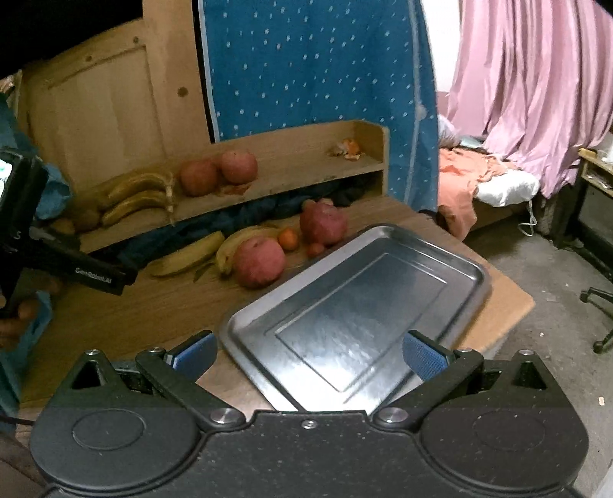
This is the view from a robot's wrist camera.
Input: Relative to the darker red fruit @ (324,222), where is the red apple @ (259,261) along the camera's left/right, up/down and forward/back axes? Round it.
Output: left 3in / down 2in / back 2in
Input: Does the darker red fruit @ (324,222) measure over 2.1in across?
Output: yes
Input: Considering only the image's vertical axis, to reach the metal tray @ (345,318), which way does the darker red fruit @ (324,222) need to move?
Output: down
